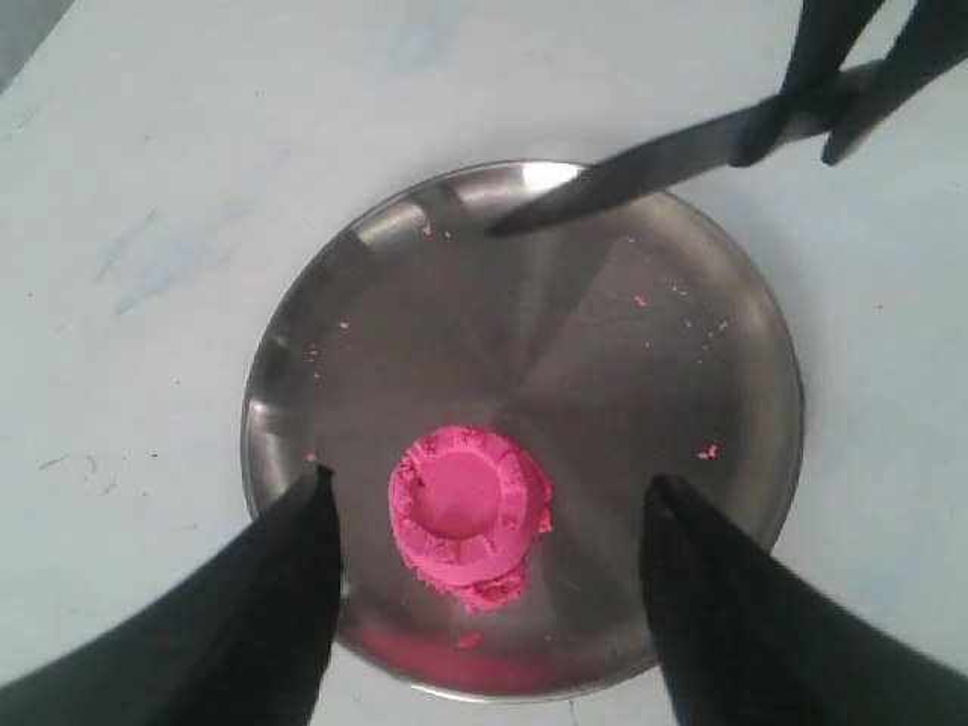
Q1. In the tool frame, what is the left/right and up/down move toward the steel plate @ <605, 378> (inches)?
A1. right 2.3 in, down 3.0 in

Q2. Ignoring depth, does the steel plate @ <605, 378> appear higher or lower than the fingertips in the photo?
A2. higher

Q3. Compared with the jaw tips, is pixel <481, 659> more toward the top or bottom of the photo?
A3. bottom

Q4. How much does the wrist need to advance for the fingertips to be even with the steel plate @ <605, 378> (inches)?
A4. about 8.9 in

